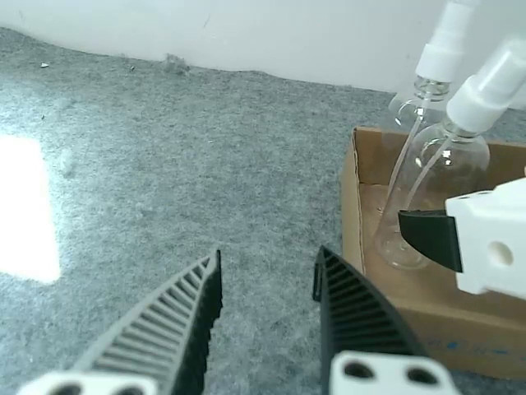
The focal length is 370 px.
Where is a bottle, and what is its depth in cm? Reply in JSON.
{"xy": [445, 164], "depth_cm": 19.8}
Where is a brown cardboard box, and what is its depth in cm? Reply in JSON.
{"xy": [470, 332], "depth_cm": 17.3}
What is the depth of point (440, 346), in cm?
18.7
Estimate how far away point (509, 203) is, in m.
0.14
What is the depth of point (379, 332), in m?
0.09
